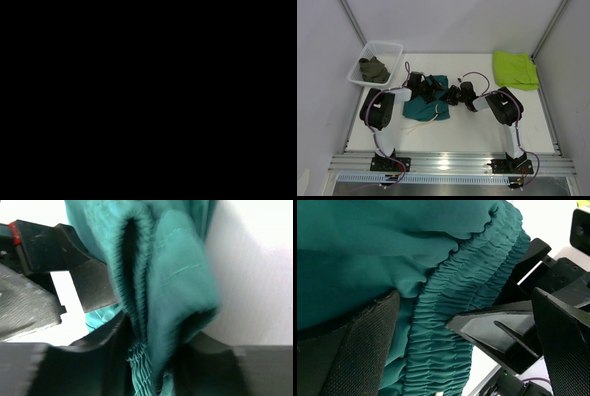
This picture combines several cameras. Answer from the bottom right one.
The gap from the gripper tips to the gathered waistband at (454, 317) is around 1.7 centimeters.
